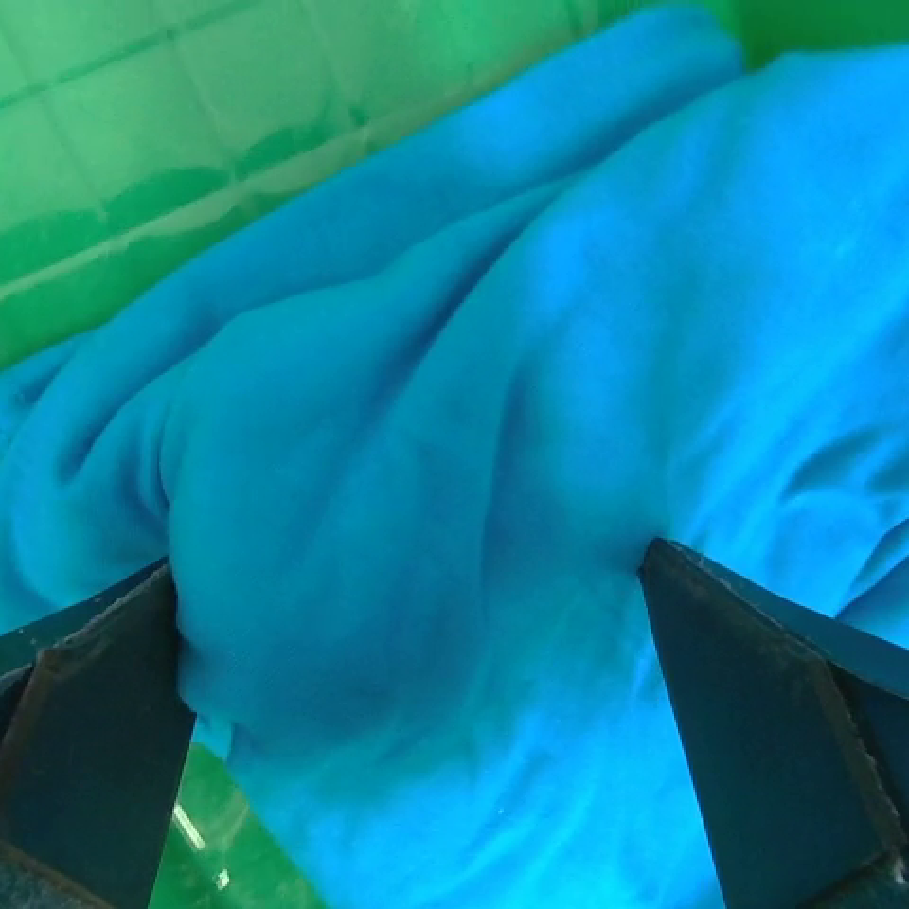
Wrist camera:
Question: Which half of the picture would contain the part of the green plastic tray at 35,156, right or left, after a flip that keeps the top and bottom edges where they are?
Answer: right

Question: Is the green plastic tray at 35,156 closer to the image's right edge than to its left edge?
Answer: no

